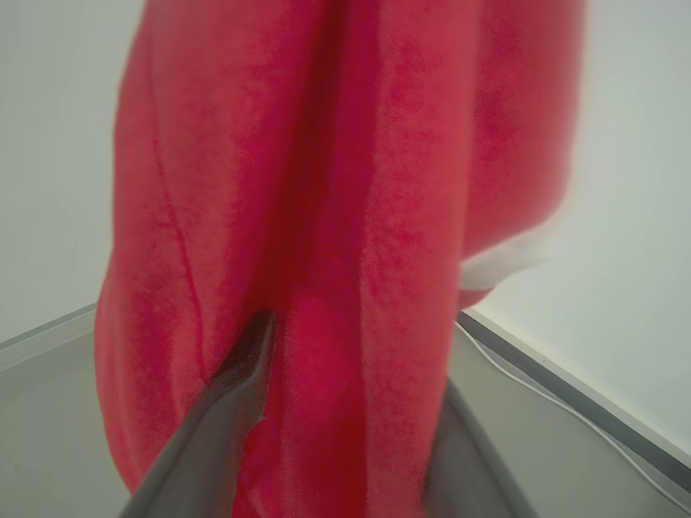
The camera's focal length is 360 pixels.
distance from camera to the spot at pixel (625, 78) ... 44.8 cm.
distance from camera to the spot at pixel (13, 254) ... 50.1 cm.
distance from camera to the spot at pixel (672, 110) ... 42.3 cm.
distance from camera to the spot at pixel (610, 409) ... 55.8 cm.
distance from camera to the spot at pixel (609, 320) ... 55.4 cm.
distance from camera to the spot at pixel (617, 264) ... 52.1 cm.
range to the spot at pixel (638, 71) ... 43.6 cm.
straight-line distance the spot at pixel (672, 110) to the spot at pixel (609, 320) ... 29.7 cm.
